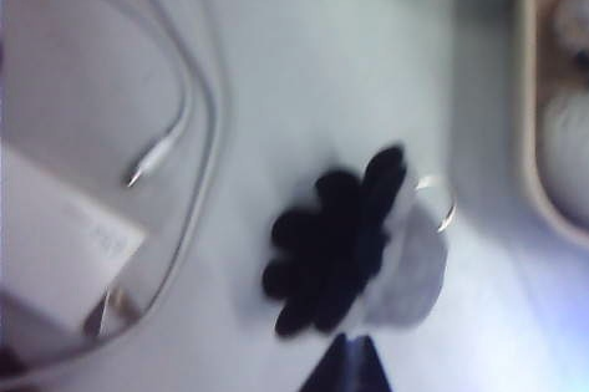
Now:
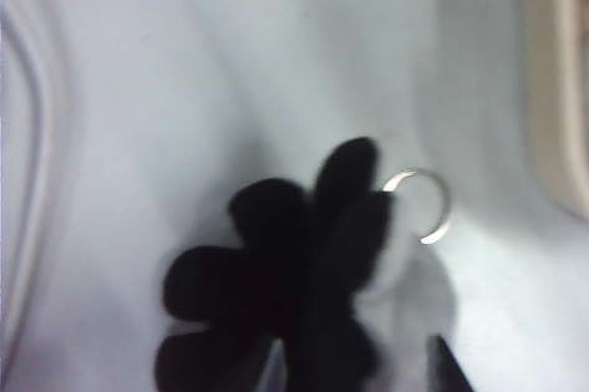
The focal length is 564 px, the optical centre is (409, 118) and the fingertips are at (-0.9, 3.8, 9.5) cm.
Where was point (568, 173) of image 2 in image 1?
[523, 178]
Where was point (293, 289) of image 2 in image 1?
[349, 234]
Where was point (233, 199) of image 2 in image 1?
[317, 181]
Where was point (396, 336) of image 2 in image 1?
[407, 248]
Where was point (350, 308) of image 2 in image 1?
[378, 227]
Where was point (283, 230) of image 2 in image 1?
[347, 198]
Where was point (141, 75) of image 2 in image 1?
[271, 105]
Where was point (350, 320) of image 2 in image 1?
[378, 234]
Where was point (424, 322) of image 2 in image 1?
[424, 248]
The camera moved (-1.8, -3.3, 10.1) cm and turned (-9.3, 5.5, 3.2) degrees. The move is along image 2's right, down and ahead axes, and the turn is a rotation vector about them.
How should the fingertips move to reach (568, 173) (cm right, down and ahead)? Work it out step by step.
Same point in image 1: (523, 178)
Lens distortion: small
Corrected for the turn = (523, 178) rotated by (9.3, -5.5, -3.2) degrees = (468, 81)
Disparity in x = 468 - 568 = -100 px
Pixels from centre = 468 - 409 = 59 px
Depth = (focal length × move right - pixels from centre × move ahead) / disparity = (564 × (-1.8) - 59 × 10.1) / (-100) = (-1015.2 - 595.9) / (-100) = -1611.1 / (-100) = 16.1 cm
Right of the camera = (x - centre x) × depth / focal length = (568 - 409) × 16.1 / 564 = 4.5 cm
Down from the camera = (y - centre y) × depth / focal length = (173 - 118) × 16.1 / 564 = 1.6 cm
From the fingertips = (right, down, depth) - fingertips = (4.5, 1.6, 16.1) - (-0.9, 3.8, 9.5) = (5.4, -2.2, 6.6) cm
Between the fingers? no
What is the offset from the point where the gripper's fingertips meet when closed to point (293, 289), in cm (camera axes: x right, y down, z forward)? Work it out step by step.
Same point in image 1: (349, 234)
Lens distortion: small
Corrected for the turn = (349, 234) rotated by (9.3, -5.5, -3.2) degrees = (299, 146)
Disparity in y = 146 - 289 = -143 px
Pixels from centre = 146 - 118 = 28 px
Depth = (focal length × move down - pixels from centre × move ahead) / disparity = (564 × (-3.3) - 28 × 10.1) / (-143) = (-1861.2 - 282.8) / (-143) = -2144 / (-143) = 15.0 cm
Right of the camera = (x - centre x) × depth / focal length = (293 - 409) × 15.0 / 564 = -3.1 cm
Down from the camera = (y - centre y) × depth / focal length = (289 - 118) × 15.0 / 564 = 4.5 cm
From the fingertips = (right, down, depth) - fingertips = (-3.1, 4.5, 15.0) - (-0.9, 3.8, 9.5) = (-2.2, 0.7, 5.5) cm
Between the fingers? no
